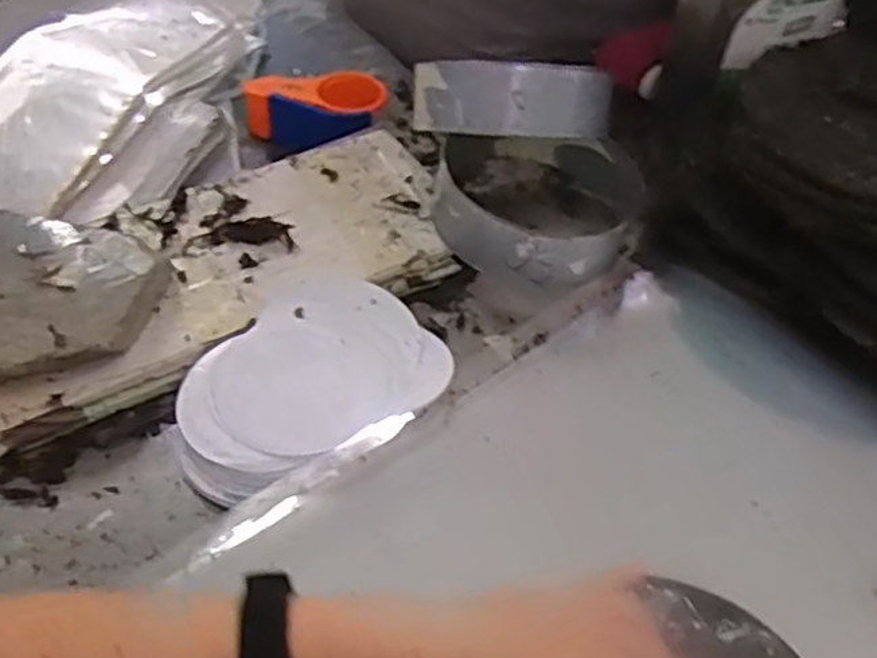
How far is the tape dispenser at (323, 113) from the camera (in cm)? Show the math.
Opposite edges: (244, 113), (386, 104)
Real size ≈ 16.0 cm
Apparent size = √((386 − 244)² + (113 − 104)²) = 142 px
Focal length ≈ 830 px
Distance = focal length × real size ÷ apparent size = 830 × 16.0 ÷ 142 = 93.5 cm
